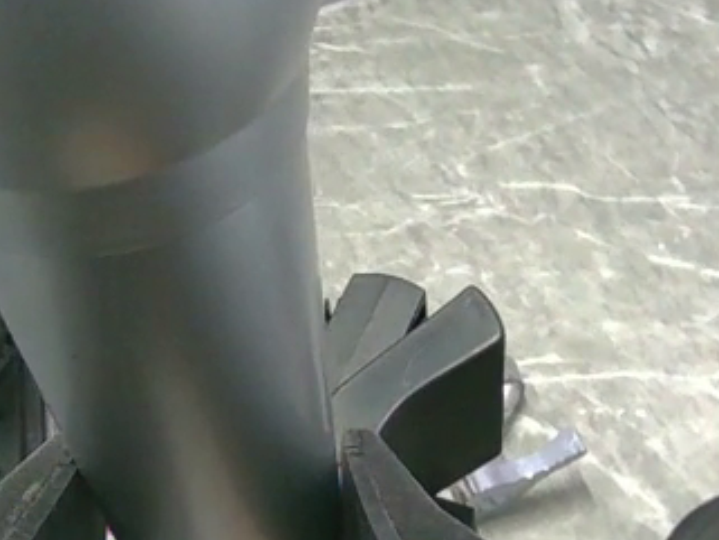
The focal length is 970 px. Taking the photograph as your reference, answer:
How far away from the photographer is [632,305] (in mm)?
564

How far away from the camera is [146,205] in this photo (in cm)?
7.8

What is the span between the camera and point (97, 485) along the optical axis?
0.114 metres

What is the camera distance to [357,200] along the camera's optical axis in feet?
2.120

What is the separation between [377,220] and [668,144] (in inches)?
7.31

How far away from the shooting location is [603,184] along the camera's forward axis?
61.9 cm

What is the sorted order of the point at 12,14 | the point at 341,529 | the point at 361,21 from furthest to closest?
the point at 361,21, the point at 341,529, the point at 12,14

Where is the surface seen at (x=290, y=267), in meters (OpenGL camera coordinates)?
(-0.007, 0.000, -0.096)

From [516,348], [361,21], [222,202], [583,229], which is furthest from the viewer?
[361,21]

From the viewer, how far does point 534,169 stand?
2.090ft

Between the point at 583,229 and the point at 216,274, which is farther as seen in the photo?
the point at 583,229

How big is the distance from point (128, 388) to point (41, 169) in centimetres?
2.9

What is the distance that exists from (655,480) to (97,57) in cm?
47.8

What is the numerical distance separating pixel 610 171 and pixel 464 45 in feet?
0.518

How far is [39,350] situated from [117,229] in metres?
0.023

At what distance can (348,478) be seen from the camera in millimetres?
122

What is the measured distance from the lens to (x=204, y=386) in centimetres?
9.6

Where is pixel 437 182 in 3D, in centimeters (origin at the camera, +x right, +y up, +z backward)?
(4.9, 5.6, -64.3)

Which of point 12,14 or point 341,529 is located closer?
point 12,14

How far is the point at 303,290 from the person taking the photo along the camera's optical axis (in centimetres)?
10.0

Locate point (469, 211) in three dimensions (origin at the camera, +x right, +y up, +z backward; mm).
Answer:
(67, 36, -624)

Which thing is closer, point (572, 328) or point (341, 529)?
point (341, 529)

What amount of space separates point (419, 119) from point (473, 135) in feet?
0.135
